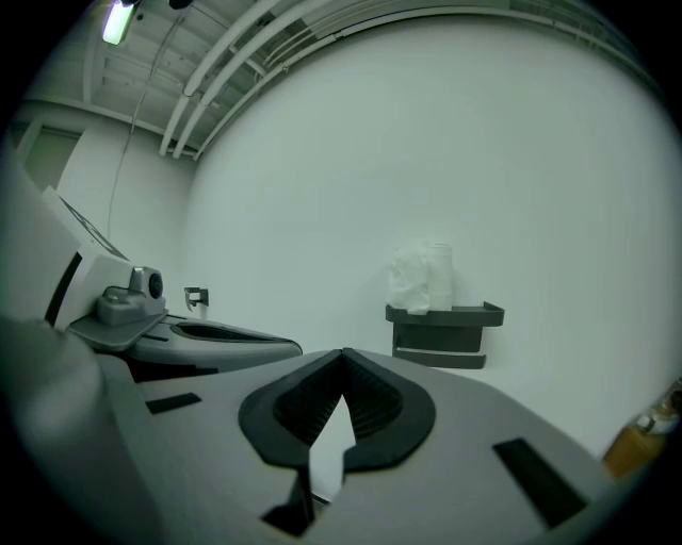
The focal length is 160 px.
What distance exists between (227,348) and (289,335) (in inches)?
15.93

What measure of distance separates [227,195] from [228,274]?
1.461ft

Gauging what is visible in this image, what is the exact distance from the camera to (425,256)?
0.205 meters

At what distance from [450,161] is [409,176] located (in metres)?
0.092

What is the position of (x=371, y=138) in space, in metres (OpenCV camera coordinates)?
(0.075, -0.338, 0.340)

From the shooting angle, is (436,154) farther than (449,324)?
Yes

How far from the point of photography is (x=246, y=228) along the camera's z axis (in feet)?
1.878

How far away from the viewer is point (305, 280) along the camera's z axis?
0.414 m

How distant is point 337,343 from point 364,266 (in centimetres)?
19.3

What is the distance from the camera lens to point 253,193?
576 mm

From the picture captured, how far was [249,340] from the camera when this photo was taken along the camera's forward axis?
0.104 metres

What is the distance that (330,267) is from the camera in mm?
379

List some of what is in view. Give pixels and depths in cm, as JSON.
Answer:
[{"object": "holder", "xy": [442, 330], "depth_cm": 25.7}, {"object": "roll", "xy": [425, 276], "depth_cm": 20.3}]

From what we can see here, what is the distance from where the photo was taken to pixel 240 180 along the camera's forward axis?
25.73 inches

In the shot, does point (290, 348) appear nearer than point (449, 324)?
Yes

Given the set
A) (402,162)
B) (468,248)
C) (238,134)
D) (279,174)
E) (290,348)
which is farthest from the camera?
(238,134)

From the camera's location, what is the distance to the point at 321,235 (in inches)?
15.59

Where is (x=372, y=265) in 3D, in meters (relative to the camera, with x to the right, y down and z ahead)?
(0.063, -0.011, 0.331)
